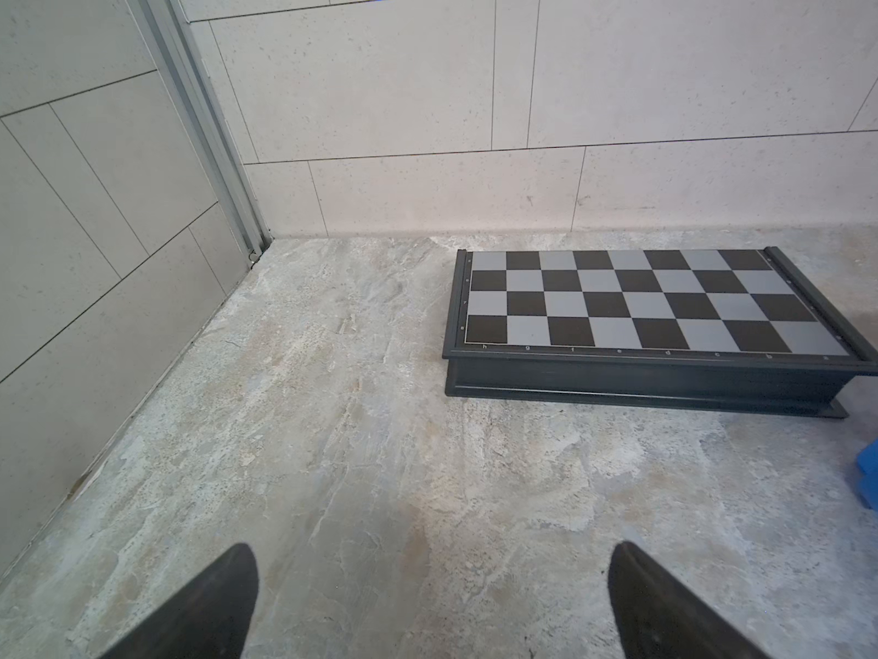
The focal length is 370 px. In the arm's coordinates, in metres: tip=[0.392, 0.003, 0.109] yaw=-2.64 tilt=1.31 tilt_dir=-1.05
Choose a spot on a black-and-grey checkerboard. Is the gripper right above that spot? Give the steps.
Black-and-grey checkerboard: pixel (707, 300)
Where the gripper would land: (458, 645)
Gap right in the image ≈ 0.177 m
Gap up in the image ≈ 0.164 m
Image right, in the arm's axes = (cos(yaw), sin(yaw)) = (cos(-2.64), sin(-2.64)) = (-0.877, -0.481)
Image up, in the arm's axes = (-sin(yaw), cos(yaw)) = (0.481, -0.877)
Move = gap right · image right + gap up · image up = 0.177 · (-0.877, -0.481) + 0.164 · (0.481, -0.877) = (-0.076, -0.229) m
New position = tip + move = (0.392, 0.003) + (-0.076, -0.229) = (0.316, -0.226) m
Distance to move = √((-0.076)² + (-0.229)²) = 0.241 m
Lined up (within 0.02 m)? 0.241 ≥ 0.02, so no
